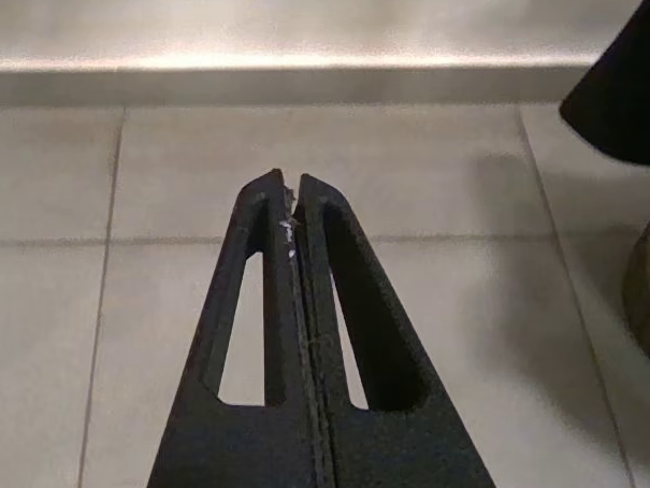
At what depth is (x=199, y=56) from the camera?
95.2 centimetres

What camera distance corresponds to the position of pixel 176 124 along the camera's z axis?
993mm

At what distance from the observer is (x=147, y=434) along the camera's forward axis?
763mm

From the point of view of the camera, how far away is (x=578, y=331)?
0.89 meters

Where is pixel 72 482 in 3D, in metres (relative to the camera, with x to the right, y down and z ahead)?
(-0.271, 0.256, 0.730)

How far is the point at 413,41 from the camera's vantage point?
0.97m

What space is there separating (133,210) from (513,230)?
0.50 m

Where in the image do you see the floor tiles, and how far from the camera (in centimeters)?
(1, 348), 79.7 centimeters

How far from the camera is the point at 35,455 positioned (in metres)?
0.74

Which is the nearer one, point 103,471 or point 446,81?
point 103,471

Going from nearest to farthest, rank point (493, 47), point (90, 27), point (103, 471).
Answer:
point (103, 471), point (90, 27), point (493, 47)

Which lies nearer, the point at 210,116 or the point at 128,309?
the point at 128,309

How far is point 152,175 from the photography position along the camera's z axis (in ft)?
3.10

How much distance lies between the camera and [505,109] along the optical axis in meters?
1.06

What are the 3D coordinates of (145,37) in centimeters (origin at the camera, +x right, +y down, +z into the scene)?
(-24.3, -28.1, 92.1)

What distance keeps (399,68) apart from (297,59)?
14.2cm

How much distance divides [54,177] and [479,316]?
0.58 metres

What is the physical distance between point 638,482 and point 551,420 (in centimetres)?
10.1
